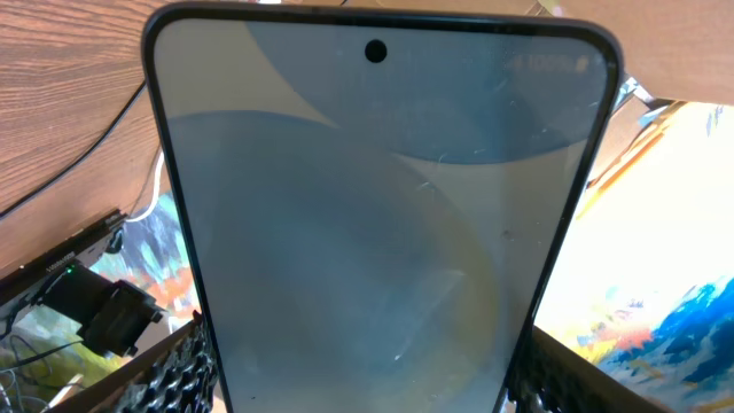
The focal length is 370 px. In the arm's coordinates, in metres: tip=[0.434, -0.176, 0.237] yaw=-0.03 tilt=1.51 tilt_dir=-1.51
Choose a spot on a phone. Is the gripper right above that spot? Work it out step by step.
Phone: pixel (381, 135)
Spot straight below the gripper: (364, 339)
Gap right in the image ≈ 0.046 m
Gap up in the image ≈ 0.009 m
Image right, in the arm's axes = (cos(yaw), sin(yaw)) = (cos(-0.03), sin(-0.03)) = (1.000, -0.030)
Image up, in the arm's axes = (-sin(yaw), cos(yaw)) = (0.030, 1.000)
Move = gap right · image right + gap up · image up = 0.046 · (1.000, -0.030) + 0.009 · (0.030, 1.000) = (0.046, 0.008) m
Target = tip + move = (0.434, -0.176) + (0.046, 0.008) = (0.480, -0.168) m
Length of the move = √(0.046² + 0.008²) = 0.047 m
Lined up (within 0.02 m)? 0.047 ≥ 0.02, so no
